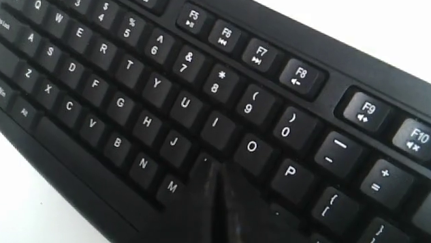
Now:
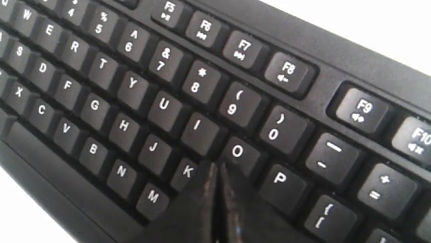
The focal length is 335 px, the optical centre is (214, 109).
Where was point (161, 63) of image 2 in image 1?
[184, 66]
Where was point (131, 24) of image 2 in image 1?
[157, 30]
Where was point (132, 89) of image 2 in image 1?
[156, 89]
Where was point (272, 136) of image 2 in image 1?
[284, 134]
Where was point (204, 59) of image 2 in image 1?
[224, 63]
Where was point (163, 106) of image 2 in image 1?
[184, 105]
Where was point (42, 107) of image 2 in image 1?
[70, 103]
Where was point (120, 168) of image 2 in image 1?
[142, 161]
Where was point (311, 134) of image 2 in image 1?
[320, 132]
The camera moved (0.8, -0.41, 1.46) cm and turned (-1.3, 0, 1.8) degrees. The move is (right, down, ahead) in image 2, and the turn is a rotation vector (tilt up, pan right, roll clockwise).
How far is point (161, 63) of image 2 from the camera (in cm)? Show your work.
Match in image 1: (184, 66)
Lens distortion: small
Corrected for the turn = (184, 66) rotated by (1.3, 0, -1.8) degrees = (182, 59)
Parallax in x = 182 - 161 = 21 px
Pixels from centre = 182 - 214 = -32 px
Depth = (focal length * move right - pixels from centre * move ahead) / parallax = (335 * 0.8 - (-32) * 1.46) / 21 = (268 - (-46.72)) / 21 = 314.72 / 21 = 15.0 cm
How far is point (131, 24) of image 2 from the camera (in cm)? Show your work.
Match in image 1: (157, 30)
Lens distortion: small
Corrected for the turn = (157, 30) rotated by (1.3, 0, -1.8) degrees = (154, 24)
Parallax in x = 154 - 131 = 23 px
Pixels from centre = 154 - 214 = -60 px
Depth = (focal length * move right - pixels from centre * move ahead) / parallax = (335 * 0.8 - (-60) * 1.46) / 23 = (268 - (-87.6)) / 23 = 355.6 / 23 = 15.5 cm
